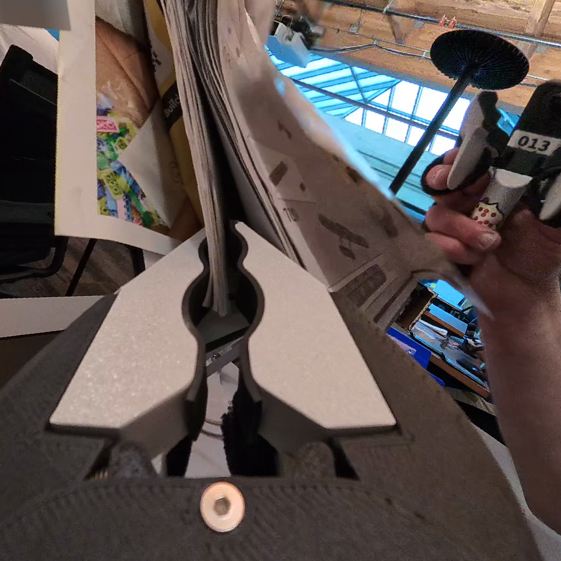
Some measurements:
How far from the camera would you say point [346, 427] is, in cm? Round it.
7 cm or so.
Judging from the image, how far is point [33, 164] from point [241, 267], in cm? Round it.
roughly 104 cm
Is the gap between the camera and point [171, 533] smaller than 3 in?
yes
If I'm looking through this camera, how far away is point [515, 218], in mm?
336 mm, roughly.
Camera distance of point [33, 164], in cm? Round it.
Around 85 cm.
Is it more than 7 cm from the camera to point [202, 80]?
yes
